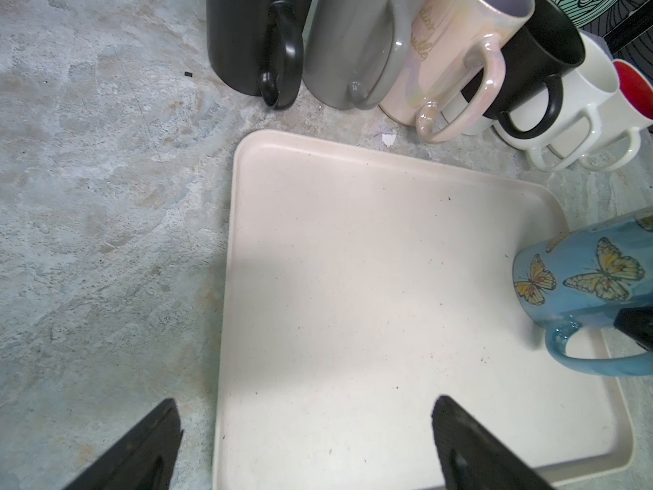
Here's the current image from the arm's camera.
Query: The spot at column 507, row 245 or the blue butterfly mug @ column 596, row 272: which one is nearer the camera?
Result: blue butterfly mug @ column 596, row 272
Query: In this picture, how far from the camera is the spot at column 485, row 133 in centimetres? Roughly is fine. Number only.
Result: 37
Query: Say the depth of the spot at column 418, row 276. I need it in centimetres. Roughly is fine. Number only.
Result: 26
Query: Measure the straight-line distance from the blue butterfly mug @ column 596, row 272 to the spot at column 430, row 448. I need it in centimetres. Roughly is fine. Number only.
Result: 18
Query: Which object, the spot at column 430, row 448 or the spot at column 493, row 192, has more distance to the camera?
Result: spot at column 493, row 192
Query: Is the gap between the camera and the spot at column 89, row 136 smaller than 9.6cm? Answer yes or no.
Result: No
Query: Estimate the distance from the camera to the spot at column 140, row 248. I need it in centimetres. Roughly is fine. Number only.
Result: 18
